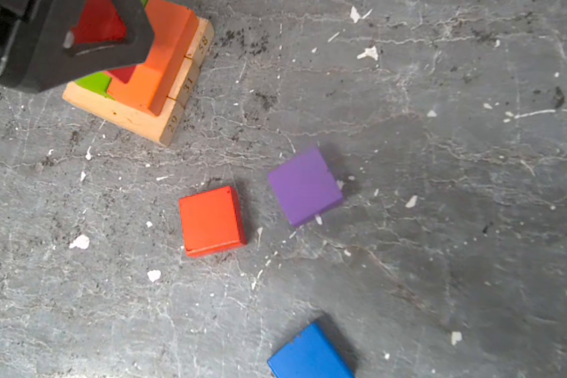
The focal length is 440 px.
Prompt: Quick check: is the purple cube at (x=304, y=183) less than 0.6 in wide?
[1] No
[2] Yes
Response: 1

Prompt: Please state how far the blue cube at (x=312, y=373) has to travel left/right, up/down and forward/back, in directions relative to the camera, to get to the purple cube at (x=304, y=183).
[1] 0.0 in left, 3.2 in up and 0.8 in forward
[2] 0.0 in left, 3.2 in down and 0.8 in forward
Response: 1

